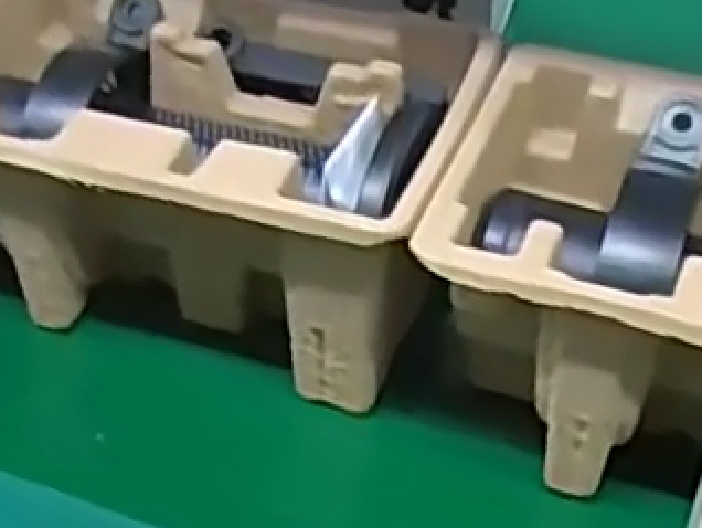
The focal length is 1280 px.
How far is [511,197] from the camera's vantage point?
1.640 ft

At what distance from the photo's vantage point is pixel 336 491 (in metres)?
0.55

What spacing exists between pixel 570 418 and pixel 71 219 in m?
0.21

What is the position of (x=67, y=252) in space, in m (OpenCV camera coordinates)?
(-0.118, -0.005, 0.524)

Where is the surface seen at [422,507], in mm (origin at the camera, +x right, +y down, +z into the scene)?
(29, 100, 534)

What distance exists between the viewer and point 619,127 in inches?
20.20

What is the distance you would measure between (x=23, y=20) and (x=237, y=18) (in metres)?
0.10

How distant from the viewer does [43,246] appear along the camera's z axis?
20.39 inches

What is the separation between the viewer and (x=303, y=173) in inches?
18.55

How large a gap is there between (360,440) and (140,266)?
0.12 m

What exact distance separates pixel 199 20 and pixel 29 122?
9.8 centimetres

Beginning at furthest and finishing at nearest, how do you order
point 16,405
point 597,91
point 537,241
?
1. point 16,405
2. point 597,91
3. point 537,241

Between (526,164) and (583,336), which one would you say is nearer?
(583,336)

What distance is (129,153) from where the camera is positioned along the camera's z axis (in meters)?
0.46

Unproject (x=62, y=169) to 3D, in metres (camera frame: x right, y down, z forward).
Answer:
(-0.107, -0.035, 0.468)

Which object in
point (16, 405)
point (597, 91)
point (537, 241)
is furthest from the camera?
point (16, 405)

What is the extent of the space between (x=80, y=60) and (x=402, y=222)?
159 mm

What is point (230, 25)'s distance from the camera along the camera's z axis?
1.818 ft

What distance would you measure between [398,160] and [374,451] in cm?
13.0

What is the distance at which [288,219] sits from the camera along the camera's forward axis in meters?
0.44

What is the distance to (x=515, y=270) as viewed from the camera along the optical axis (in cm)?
42.5

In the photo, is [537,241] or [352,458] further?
[352,458]

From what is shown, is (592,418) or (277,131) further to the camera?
(277,131)
